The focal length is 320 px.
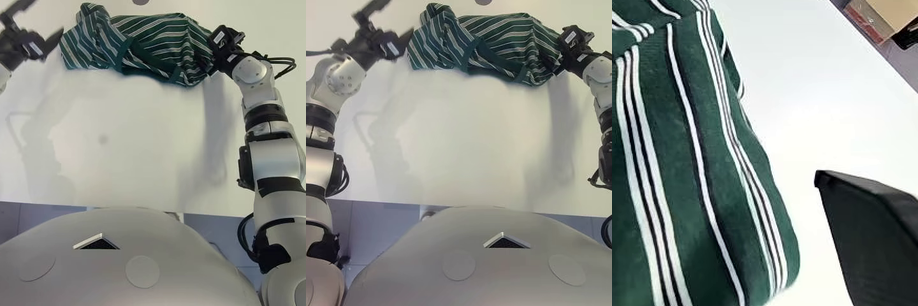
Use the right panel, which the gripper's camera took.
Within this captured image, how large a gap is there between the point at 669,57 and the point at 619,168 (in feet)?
0.18

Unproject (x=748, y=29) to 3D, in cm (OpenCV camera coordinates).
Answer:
(-1.3, -9.2, 23.6)

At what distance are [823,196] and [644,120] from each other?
0.217 ft

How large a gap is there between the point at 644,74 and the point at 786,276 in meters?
0.09

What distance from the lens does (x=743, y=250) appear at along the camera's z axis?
11.1 cm

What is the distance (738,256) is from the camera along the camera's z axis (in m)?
0.11

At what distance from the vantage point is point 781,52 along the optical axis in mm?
250

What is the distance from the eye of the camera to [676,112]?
118mm

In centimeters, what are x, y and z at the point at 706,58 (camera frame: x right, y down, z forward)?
(-2.6, -4.3, 14.0)

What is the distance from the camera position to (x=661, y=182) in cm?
10.5

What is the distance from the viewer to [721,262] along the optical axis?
0.345 ft

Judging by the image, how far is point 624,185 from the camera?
98mm

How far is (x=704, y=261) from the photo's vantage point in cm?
10.3

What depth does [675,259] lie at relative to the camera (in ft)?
0.32

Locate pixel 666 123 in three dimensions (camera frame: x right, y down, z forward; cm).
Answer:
(-3.7, -1.1, 11.4)
